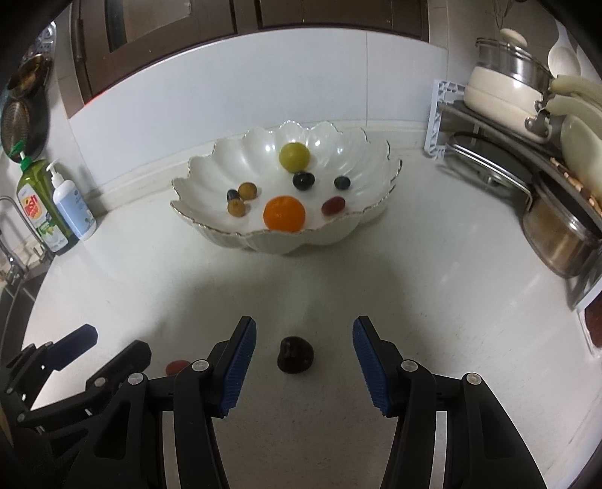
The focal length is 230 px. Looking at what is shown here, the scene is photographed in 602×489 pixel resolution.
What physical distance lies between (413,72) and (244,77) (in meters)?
0.313

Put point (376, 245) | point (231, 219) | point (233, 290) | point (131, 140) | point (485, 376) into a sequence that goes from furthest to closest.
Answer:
1. point (131, 140)
2. point (231, 219)
3. point (376, 245)
4. point (233, 290)
5. point (485, 376)

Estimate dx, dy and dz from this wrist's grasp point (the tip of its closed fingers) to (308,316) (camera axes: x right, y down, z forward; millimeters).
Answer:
(2, 15, 72)

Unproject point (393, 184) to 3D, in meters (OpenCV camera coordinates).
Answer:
(0.085, -0.070, 0.203)

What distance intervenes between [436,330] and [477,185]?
0.325 m

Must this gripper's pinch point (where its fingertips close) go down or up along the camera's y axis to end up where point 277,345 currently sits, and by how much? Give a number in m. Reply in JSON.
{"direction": "down", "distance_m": 0.037}

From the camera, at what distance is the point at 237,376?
8.2cm

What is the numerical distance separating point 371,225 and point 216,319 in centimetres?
20.3

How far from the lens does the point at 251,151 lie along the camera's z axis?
352 mm

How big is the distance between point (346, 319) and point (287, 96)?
1.184 ft

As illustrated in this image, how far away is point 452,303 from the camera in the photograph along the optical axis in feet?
0.630

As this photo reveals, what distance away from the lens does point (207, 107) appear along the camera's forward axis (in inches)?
12.23

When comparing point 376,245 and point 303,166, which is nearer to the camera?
point 376,245

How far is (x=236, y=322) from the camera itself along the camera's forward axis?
201 mm

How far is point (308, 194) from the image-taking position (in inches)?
12.09

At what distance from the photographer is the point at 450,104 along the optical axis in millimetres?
275

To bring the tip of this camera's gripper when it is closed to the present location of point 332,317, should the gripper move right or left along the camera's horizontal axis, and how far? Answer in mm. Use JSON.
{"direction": "right", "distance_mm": 23}

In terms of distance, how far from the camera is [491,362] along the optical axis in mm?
145

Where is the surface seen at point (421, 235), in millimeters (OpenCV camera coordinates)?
(142, -28, 254)

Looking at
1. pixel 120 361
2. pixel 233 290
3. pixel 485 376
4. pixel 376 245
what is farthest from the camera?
pixel 376 245

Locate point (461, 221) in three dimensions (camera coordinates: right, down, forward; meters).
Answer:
(0.219, -0.052, 0.267)

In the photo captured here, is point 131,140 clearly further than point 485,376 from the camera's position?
Yes

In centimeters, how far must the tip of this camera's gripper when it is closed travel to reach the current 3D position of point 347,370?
7.1

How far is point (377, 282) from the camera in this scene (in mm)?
217

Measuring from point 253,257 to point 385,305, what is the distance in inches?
5.79

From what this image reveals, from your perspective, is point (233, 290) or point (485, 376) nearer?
point (485, 376)

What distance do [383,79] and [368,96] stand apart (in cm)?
4.9
